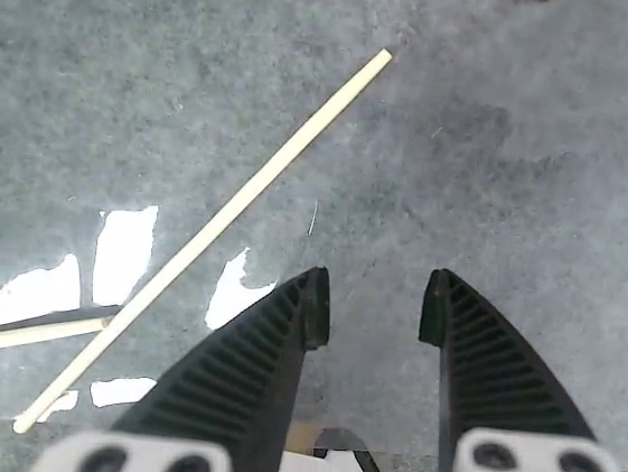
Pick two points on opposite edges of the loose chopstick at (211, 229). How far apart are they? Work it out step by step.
Real size ≈ 20.1 cm
Edges: (15, 430), (387, 51)
Apparent size = √((387 − 15)² + (430 − 51)²) = 531 px
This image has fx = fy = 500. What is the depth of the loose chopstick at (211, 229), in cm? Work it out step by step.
Depth = focal length × real size / apparent size = 500 × 20.1 / 531 = 18.9 cm
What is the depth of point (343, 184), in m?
0.19
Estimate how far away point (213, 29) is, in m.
0.17
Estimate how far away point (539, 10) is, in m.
0.18
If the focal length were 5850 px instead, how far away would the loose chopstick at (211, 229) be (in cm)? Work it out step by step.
Depth = focal length × real size / apparent size = 5850 × 20.1 / 531 = 221.4 cm
